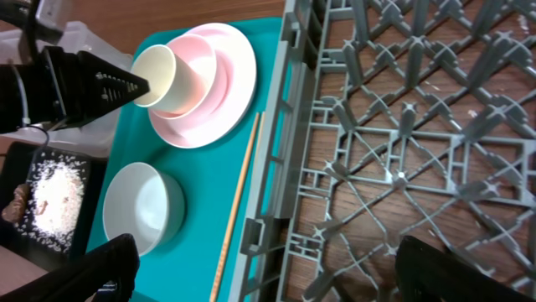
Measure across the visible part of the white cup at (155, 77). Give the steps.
Physical span ≈ 8.8 cm
Endpoints: (135, 59), (188, 109)
Apparent span = √((188 − 135)² + (109 − 59)²) = 73 px
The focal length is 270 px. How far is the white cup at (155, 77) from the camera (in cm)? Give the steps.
Depth = focal length × physical span / apparent span = 270 × 8.8 / 73 = 32.5 cm
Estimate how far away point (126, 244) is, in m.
0.089
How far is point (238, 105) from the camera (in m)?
0.347
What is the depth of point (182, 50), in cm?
37.4
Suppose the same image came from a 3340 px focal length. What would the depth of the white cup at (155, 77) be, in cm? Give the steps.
Depth = focal length × physical span / apparent span = 3340 × 8.8 / 73 = 402.6 cm
